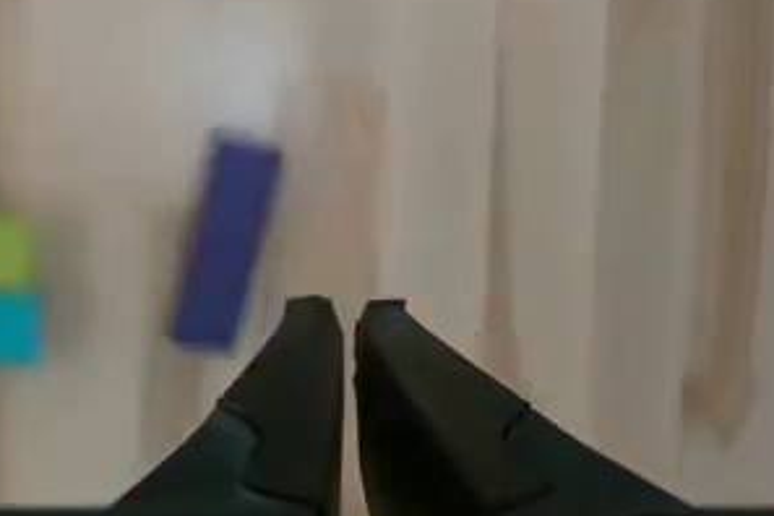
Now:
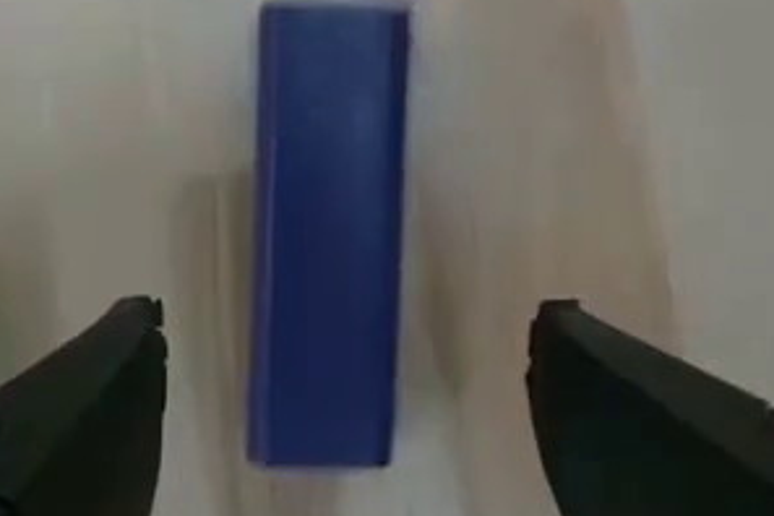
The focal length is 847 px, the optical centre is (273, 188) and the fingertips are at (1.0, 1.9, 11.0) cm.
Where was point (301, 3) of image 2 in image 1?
[232, 141]
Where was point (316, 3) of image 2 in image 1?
[239, 142]
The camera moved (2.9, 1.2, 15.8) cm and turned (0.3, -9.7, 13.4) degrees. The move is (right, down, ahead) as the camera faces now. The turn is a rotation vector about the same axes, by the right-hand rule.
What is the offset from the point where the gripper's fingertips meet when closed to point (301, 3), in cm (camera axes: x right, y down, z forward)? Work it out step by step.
Same point in image 1: (232, 141)
Lens distortion: small
Corrected for the turn = (232, 141) rotated by (-0.3, 9.7, -13.4) degrees = (365, 139)
Shift in y = 139 - 3 = 136 px
Pixels from centre = 139 - 188 = -49 px
Depth = (focal length * move down - pixels from centre * move ahead) / shift = (847 * 1.2 - (-49) * 15.8) / 136 = (1016.4 - (-774.2)) / 136 = 1790.6 / 136 = 13.2 cm
Right of the camera = (x - centre x) * depth / focal length = (301 - 273) * 13.2 / 847 = 0.4 cm
Down from the camera = (y - centre y) * depth / focal length = (3 - 188) * 13.2 / 847 = -2.9 cm
Offset = (right, down, depth) - fingertips = (0.4, -2.9, 13.2) - (1.0, 1.9, 11.0) = (-0.6, -4.8, 2.2) cm
Between the fingers? no
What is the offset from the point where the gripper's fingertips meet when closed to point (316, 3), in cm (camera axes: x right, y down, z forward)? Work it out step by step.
Same point in image 1: (239, 142)
Lens distortion: small
Corrected for the turn = (239, 142) rotated by (-0.3, 9.7, -13.4) degrees = (372, 139)
Shift in y = 139 - 3 = 136 px
Pixels from centre = 139 - 188 = -49 px
Depth = (focal length * move down - pixels from centre * move ahead) / shift = (847 * 1.2 - (-49) * 15.8) / 136 = (1016.4 - (-774.2)) / 136 = 1790.6 / 136 = 13.2 cm
Right of the camera = (x - centre x) * depth / focal length = (316 - 273) * 13.2 / 847 = 0.7 cm
Down from the camera = (y - centre y) * depth / focal length = (3 - 188) * 13.2 / 847 = -2.9 cm
Offset = (right, down, depth) - fingertips = (0.7, -2.9, 13.2) - (1.0, 1.9, 11.0) = (-0.3, -4.8, 2.2) cm
Between the fingers? no
